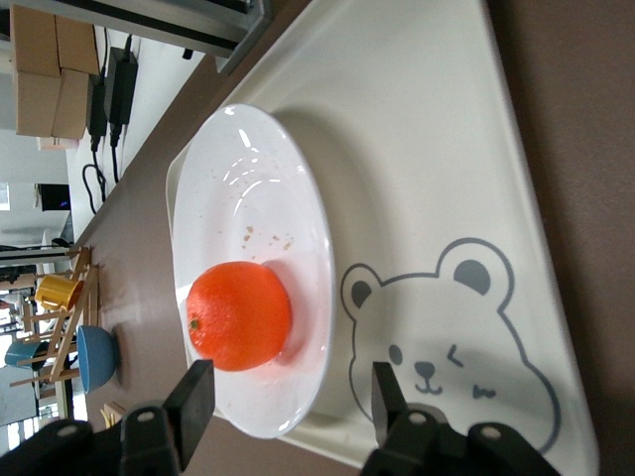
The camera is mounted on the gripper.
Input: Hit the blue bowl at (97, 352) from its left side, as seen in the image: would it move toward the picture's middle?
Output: yes
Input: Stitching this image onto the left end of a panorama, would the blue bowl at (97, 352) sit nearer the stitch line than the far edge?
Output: no
